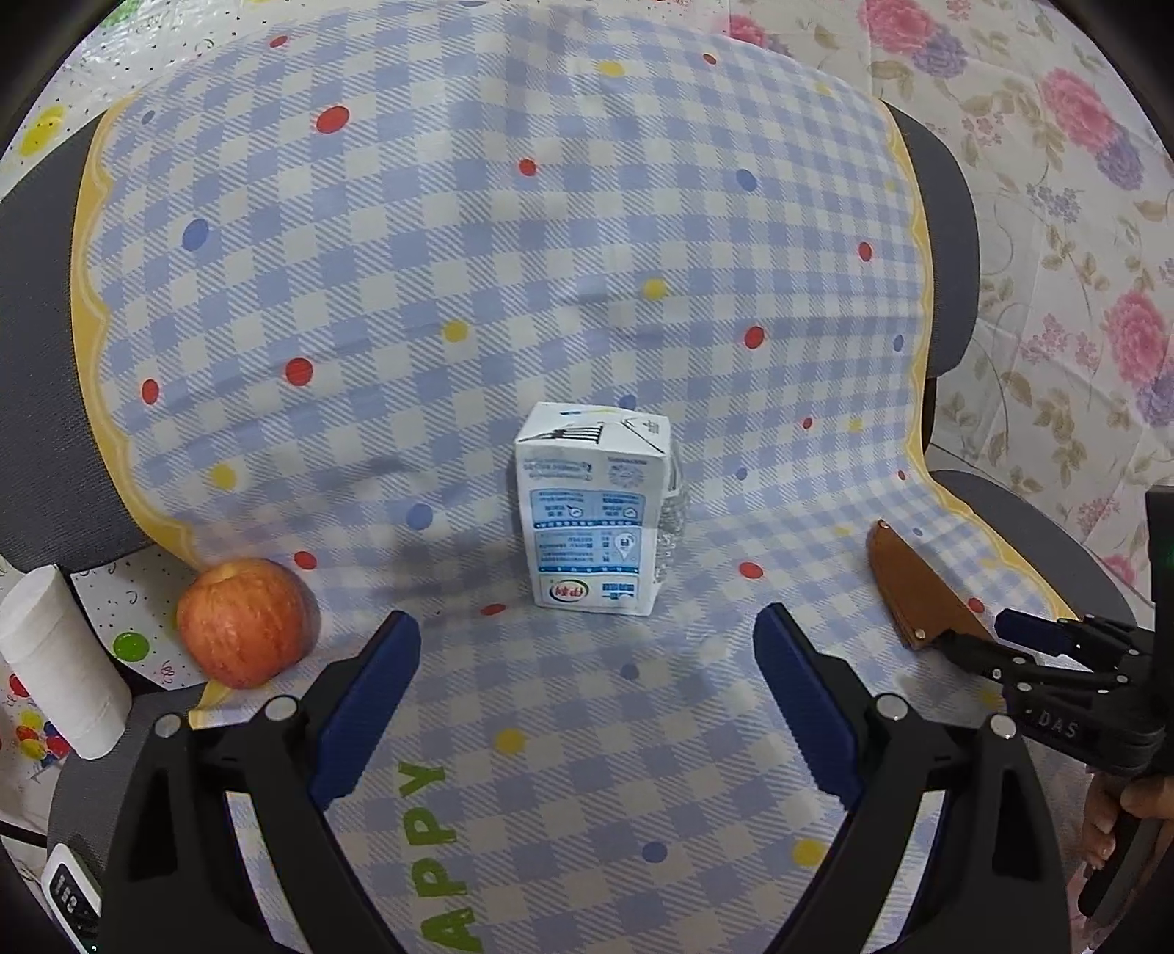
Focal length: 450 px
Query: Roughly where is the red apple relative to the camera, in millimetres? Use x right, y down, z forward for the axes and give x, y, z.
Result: [-175, 61, 175]
